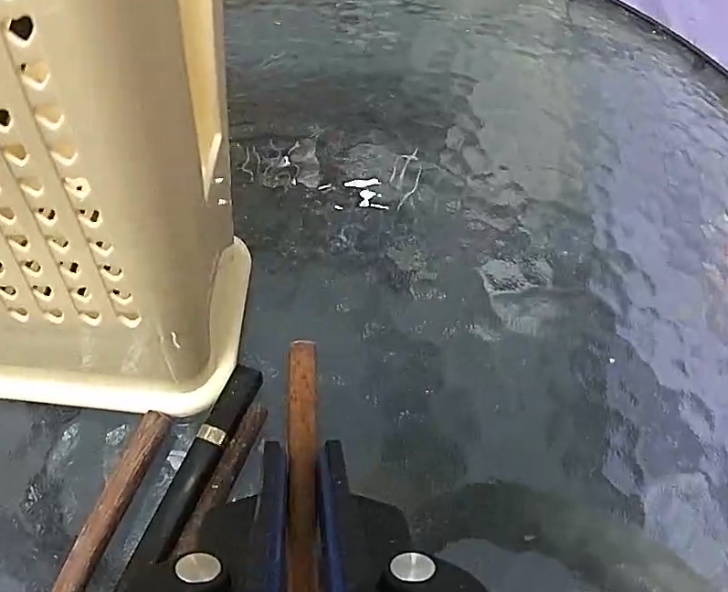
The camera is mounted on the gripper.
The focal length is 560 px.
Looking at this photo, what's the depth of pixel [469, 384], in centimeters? 15.2 cm
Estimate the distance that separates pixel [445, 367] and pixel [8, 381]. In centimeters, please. 12.1 cm
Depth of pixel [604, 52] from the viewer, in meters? 0.311 m
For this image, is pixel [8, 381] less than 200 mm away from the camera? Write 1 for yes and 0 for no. 1
